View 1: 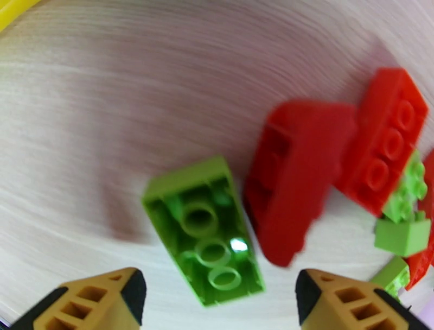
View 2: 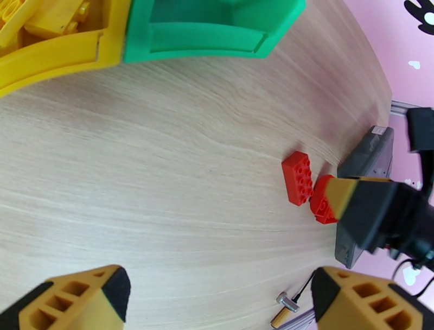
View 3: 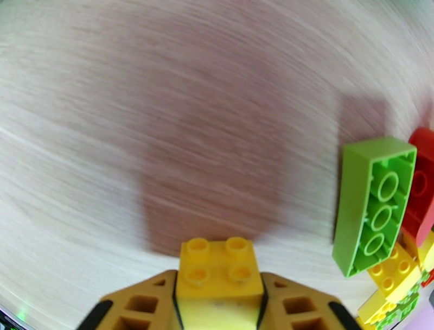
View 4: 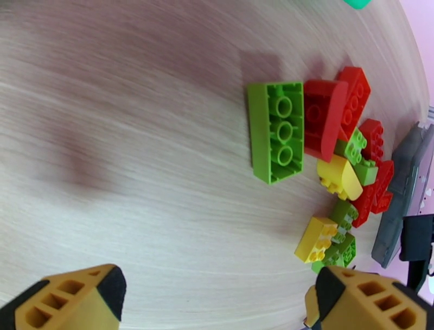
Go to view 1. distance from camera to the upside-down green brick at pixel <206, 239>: 82 millimetres
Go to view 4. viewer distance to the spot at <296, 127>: 145 millimetres
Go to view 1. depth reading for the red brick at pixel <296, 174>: 64 millimetres
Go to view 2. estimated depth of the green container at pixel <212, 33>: 133 millimetres
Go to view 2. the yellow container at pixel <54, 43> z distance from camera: 81 millimetres
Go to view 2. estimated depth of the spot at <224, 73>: 195 millimetres
